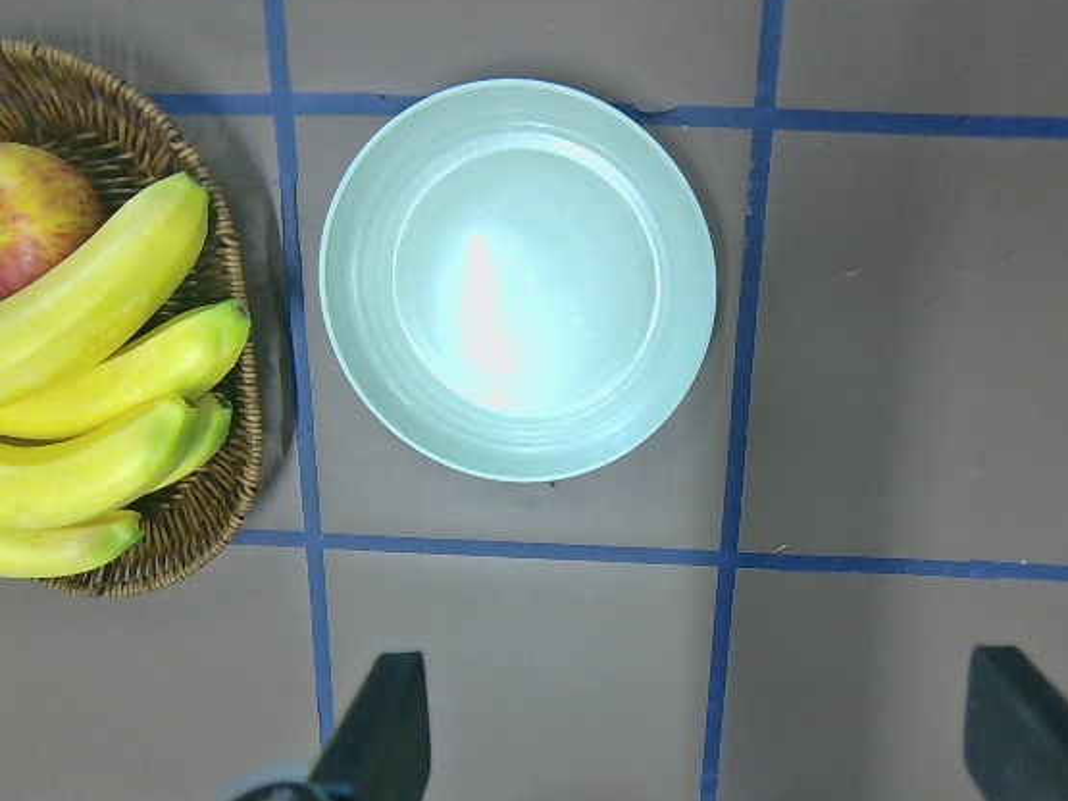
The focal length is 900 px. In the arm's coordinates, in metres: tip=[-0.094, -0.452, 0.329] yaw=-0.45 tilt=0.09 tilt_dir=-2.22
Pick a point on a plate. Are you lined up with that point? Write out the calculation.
Plate: at (520, 249)
Going straight down, the gripper lands at: (677, 348)
Gap right in the image ≈ -0.078 m
Gap up in the image ≈ 0.050 m
Image right, in the arm's axes = (cos(yaw), sin(yaw)) = (cos(-0.45), sin(-0.45)) = (0.900, -0.435)
Image up, in the arm's axes = (-sin(yaw), cos(yaw)) = (0.435, 0.900)
Move = gap right * image right + gap up * image up = -0.078 * (0.900, -0.435) + 0.050 * (0.435, 0.900) = (-0.048, 0.079) m
Goal = tip + move = (-0.094, -0.452) + (-0.048, 0.079) = (-0.142, -0.373) m
Length of the move = sqrt((-0.048)^2 + 0.079^2) = 0.092 m
Lined up (within 0.02 m)? 0.092 >= 0.02, so no
